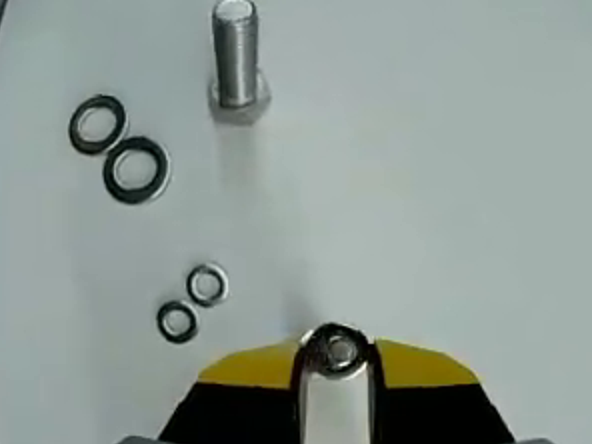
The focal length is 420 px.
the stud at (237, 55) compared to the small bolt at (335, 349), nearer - the small bolt
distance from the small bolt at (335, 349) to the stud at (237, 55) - 12 cm
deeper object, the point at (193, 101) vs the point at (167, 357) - the point at (193, 101)
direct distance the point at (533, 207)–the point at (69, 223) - 25 cm
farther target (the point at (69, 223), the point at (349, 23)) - the point at (349, 23)
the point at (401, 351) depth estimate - 11 cm
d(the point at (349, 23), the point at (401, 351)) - 21 cm
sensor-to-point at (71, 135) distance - 20 cm
